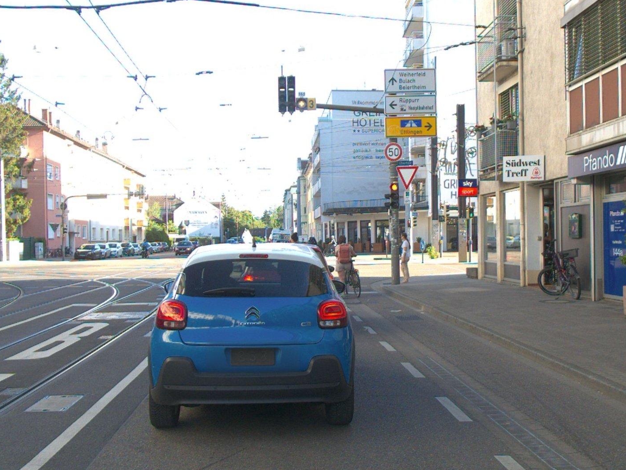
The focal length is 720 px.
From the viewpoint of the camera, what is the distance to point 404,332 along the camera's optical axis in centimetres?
1231

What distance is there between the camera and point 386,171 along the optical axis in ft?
244

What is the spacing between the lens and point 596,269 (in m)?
14.6

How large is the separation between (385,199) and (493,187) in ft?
173

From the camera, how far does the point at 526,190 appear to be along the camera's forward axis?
18.8 m

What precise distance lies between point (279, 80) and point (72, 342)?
13.8 meters

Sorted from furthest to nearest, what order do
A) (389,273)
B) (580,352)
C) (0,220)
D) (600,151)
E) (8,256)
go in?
(0,220)
(8,256)
(389,273)
(600,151)
(580,352)

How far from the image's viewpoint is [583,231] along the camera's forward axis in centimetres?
1557

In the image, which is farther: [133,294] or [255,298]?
[133,294]

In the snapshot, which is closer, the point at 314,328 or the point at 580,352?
the point at 314,328

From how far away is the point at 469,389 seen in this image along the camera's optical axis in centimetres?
751

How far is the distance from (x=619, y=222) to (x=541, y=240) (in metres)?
4.82

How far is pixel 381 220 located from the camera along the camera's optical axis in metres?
70.0

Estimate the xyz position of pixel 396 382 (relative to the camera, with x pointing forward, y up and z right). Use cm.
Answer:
(781, -155, 91)

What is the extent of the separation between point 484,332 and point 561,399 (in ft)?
14.9

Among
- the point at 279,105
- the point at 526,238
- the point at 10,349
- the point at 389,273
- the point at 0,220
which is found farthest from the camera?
the point at 0,220

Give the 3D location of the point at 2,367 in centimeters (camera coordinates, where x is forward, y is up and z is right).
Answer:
(871, -153, -374)

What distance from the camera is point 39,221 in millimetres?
69220

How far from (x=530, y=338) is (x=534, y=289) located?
8.00 metres

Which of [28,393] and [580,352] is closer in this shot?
[28,393]

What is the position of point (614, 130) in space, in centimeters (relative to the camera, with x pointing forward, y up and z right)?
(1265, 178, 538)

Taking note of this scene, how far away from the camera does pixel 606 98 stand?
1293 centimetres

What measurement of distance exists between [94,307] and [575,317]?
34.3 ft
